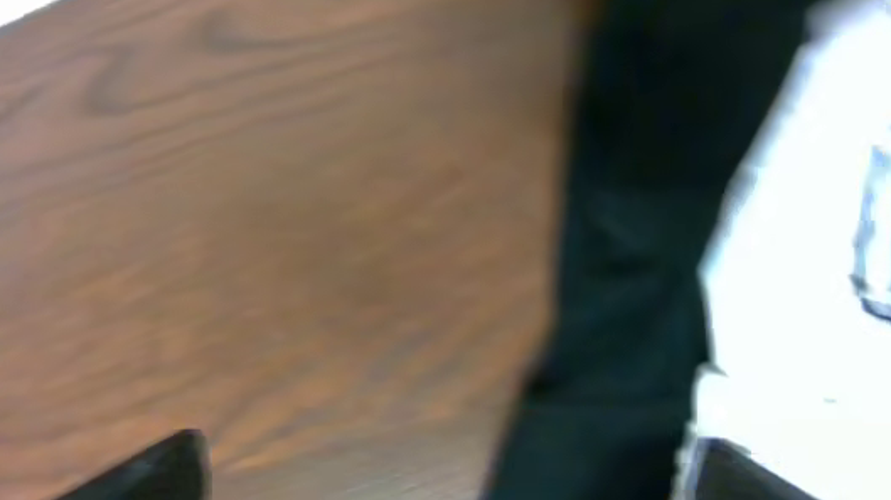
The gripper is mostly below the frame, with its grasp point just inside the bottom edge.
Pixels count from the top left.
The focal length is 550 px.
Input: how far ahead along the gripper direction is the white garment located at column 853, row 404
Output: I'd say 11.4 centimeters.
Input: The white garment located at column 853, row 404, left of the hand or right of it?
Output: Right!
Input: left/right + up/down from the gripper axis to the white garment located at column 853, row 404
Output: It's 16.8 centimeters to the right and 7.1 centimeters down.
